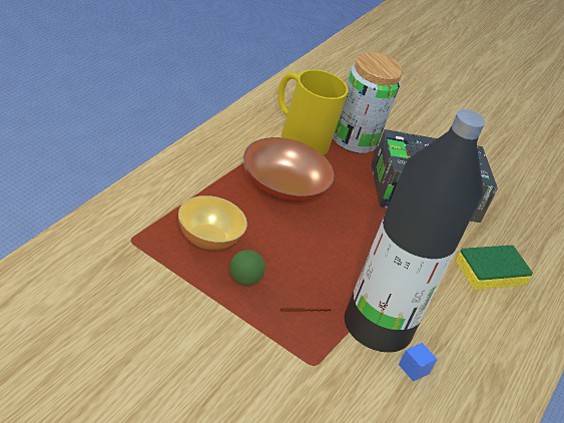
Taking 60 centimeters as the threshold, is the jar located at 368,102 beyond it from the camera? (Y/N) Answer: Y.
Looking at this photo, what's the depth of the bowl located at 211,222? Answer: Approx. 116.5 centimeters.
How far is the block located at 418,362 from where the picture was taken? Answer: Approx. 103.2 centimeters.
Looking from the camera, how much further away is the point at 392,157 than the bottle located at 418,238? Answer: Approx. 30.7 centimeters.
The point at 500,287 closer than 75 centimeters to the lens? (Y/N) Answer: N.
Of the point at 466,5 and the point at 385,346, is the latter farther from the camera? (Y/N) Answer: N.
